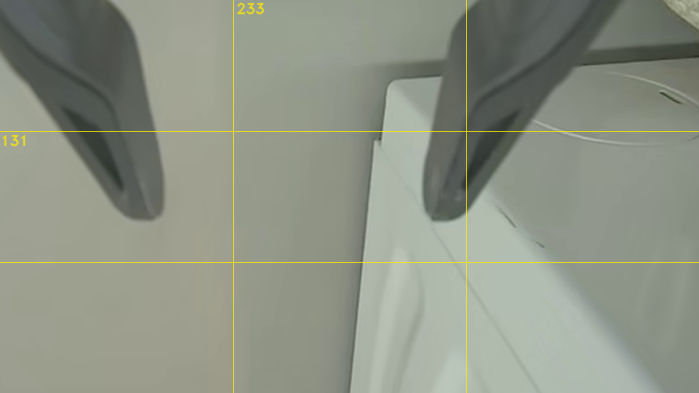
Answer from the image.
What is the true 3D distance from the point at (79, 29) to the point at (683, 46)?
0.544 m
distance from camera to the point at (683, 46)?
0.524 m
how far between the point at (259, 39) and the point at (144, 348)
0.300 m
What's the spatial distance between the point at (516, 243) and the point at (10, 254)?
0.369 m
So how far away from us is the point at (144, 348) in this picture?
0.573 m
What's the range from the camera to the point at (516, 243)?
0.299 m
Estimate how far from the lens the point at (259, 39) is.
0.436 m
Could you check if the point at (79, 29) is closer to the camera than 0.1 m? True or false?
true
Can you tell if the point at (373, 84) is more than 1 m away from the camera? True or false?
false
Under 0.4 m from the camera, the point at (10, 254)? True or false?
false
